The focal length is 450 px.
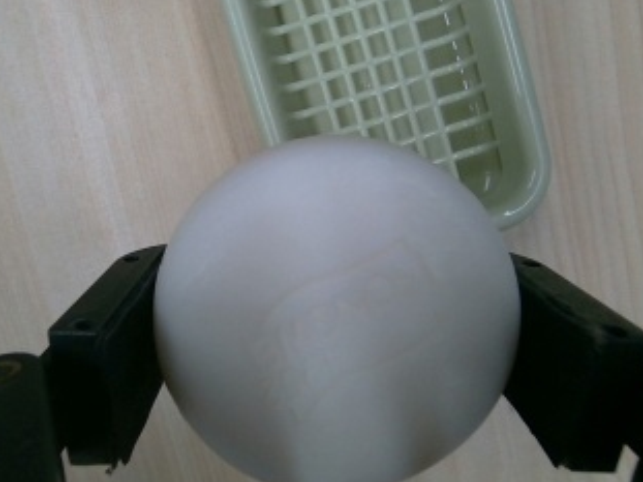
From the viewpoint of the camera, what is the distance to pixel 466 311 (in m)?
0.071

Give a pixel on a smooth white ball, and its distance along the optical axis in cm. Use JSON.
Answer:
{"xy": [335, 311], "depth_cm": 6.6}

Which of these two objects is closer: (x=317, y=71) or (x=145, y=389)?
(x=145, y=389)

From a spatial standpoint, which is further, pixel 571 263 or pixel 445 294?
pixel 571 263

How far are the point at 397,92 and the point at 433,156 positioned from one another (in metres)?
0.025

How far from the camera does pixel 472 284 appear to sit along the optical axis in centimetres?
7.1

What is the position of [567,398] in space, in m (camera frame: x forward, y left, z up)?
(0.072, -0.037, -0.024)

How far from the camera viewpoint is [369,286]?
6.6 centimetres

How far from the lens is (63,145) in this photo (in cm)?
16.4

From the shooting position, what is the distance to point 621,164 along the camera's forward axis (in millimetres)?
185

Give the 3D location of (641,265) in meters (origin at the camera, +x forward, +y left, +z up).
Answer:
(0.190, -0.126, -0.010)

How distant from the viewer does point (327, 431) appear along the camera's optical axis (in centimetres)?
6.8

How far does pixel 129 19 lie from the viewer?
0.162 metres

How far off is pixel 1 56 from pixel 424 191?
0.175 metres

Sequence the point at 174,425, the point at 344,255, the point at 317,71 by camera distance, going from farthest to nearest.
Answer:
the point at 174,425 > the point at 317,71 > the point at 344,255

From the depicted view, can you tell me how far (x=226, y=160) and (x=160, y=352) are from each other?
0.359 ft

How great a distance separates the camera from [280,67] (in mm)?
153

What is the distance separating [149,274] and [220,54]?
11.7cm
